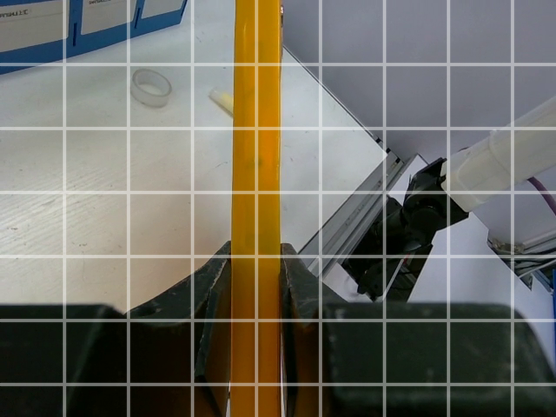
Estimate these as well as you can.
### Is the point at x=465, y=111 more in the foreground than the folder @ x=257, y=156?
No.

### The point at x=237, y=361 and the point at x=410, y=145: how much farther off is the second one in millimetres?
The camera's distance to the point at x=410, y=145 is greater than its distance to the point at x=237, y=361 by 623 mm.

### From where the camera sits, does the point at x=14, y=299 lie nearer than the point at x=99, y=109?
Yes.

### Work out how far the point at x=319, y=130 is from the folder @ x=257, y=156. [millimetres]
A straight line from the point at x=319, y=130 to the folder @ x=257, y=156 would be 525 mm long.

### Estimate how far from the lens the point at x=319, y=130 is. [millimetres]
In camera coordinates, the point at x=319, y=130 has a depth of 607 mm.

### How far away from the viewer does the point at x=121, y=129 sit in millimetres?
The point at x=121, y=129 lies at roughly 410 mm from the camera.

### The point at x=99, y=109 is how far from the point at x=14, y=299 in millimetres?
The point at x=99, y=109 lies at a distance from the point at x=14, y=299 of about 236 mm.

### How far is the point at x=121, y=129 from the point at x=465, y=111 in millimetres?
The distance of the point at x=121, y=129 from the point at x=465, y=111 is about 600 mm.

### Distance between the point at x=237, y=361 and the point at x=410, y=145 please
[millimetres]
From the point at x=237, y=361 to the point at x=410, y=145 it is 720 mm.

